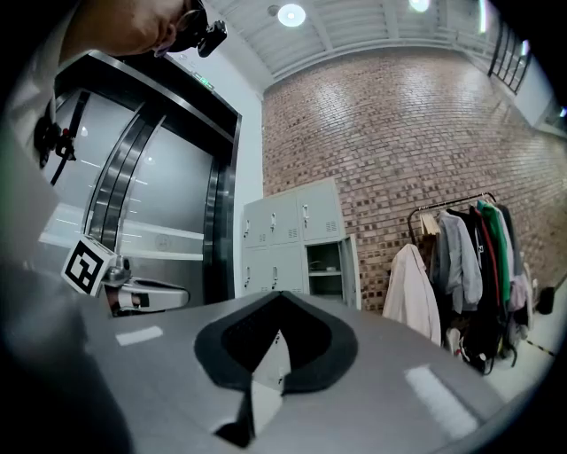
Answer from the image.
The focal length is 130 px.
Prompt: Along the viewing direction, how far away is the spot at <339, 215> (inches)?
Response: 33.6

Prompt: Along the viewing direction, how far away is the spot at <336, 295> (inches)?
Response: 35.0

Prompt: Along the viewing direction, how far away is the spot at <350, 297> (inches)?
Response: 29.7

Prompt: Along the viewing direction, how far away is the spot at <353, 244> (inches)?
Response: 30.9

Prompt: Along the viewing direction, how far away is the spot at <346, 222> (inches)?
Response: 46.4

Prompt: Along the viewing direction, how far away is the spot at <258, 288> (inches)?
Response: 43.7

